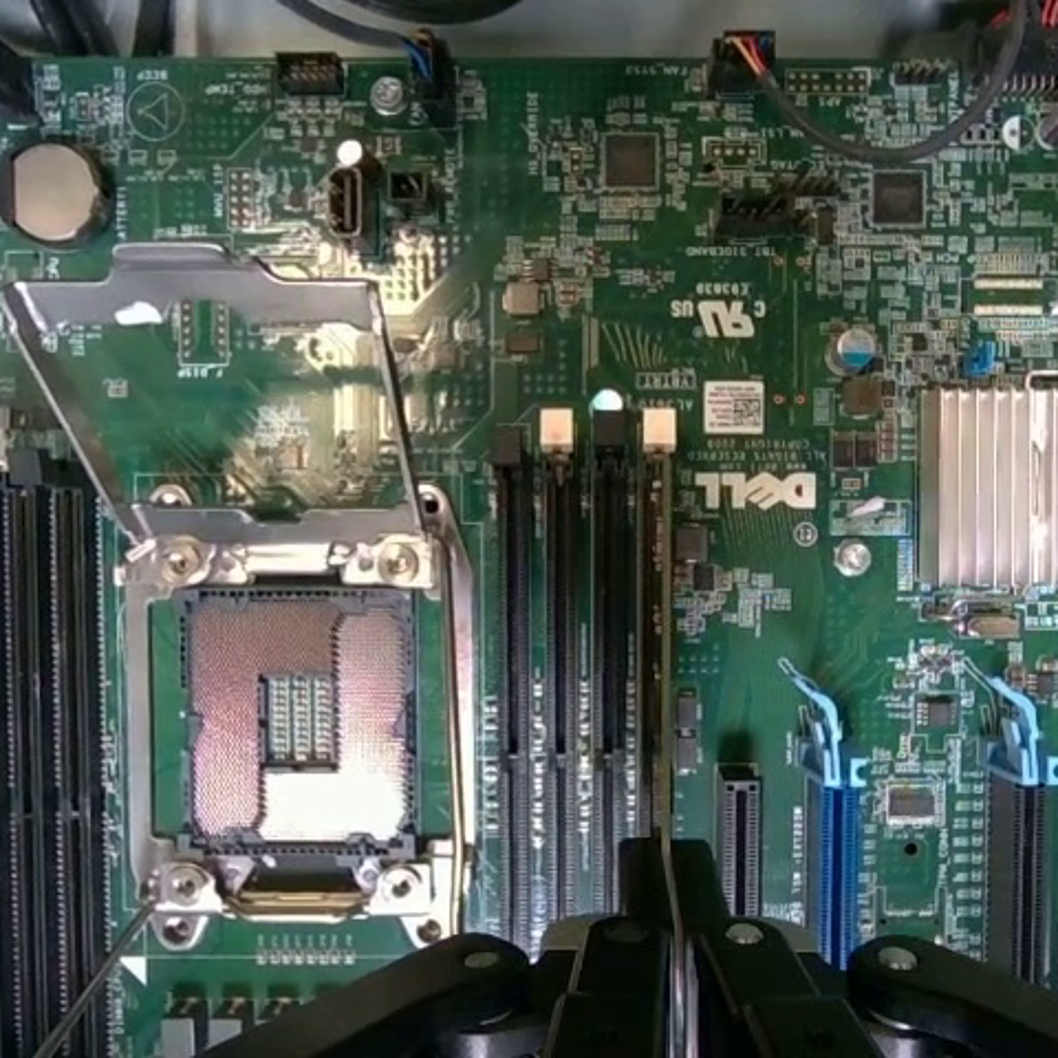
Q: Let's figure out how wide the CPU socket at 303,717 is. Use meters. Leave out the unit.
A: 0.049
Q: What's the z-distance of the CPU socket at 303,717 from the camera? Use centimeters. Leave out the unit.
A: 19.1
